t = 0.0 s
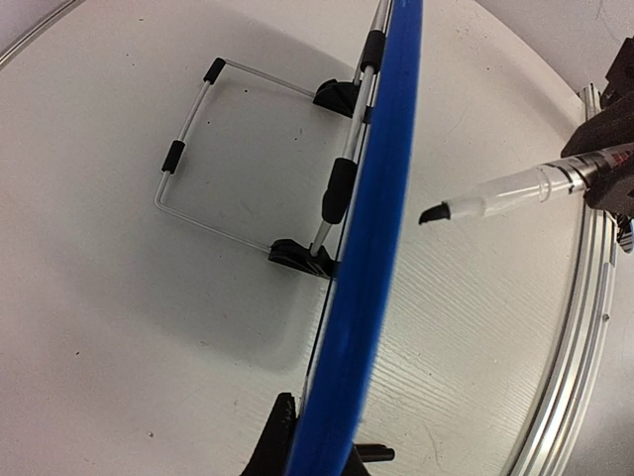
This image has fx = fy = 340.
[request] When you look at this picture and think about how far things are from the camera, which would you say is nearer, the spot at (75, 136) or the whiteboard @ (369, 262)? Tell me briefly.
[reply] the whiteboard @ (369, 262)
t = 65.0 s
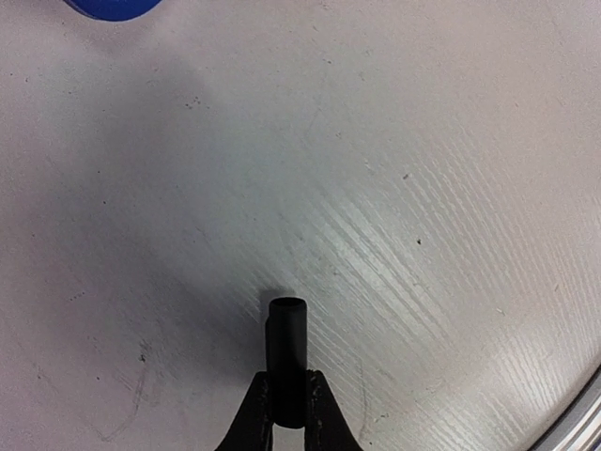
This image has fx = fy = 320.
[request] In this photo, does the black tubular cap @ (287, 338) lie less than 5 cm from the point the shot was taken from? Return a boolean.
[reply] False
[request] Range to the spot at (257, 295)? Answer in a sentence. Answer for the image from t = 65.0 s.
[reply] The spot at (257, 295) sits about 9.6 cm away.
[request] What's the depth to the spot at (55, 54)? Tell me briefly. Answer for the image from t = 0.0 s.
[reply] Depth: 25.9 cm.
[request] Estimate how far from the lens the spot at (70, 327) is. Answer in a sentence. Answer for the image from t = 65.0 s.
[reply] The camera is 9.2 cm from the spot at (70, 327).
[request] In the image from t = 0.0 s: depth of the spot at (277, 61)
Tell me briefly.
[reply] Approximately 31.4 cm.
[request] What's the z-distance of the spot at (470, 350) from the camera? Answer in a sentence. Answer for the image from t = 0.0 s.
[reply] It's 27.8 cm away.
